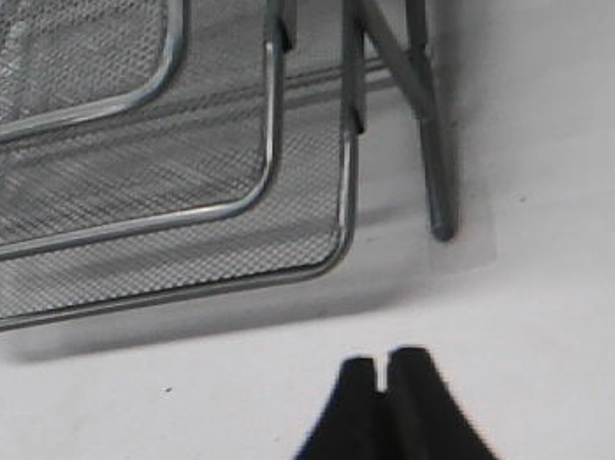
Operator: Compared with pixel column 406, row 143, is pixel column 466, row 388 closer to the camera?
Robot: yes
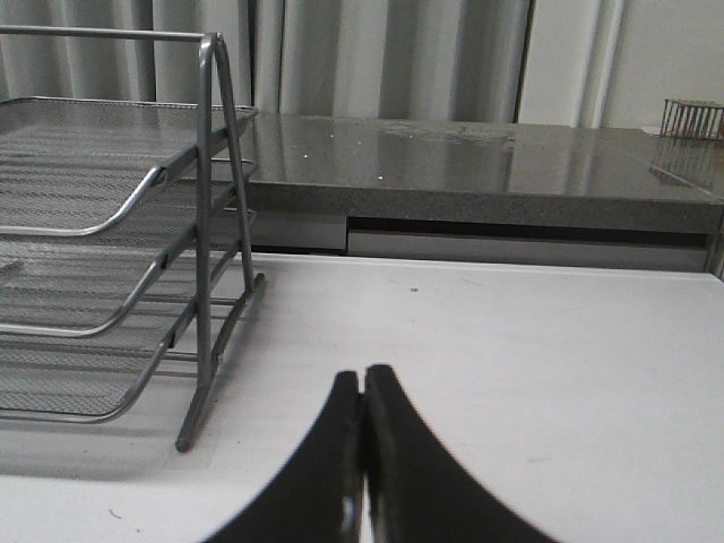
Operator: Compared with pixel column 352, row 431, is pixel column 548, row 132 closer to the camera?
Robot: no
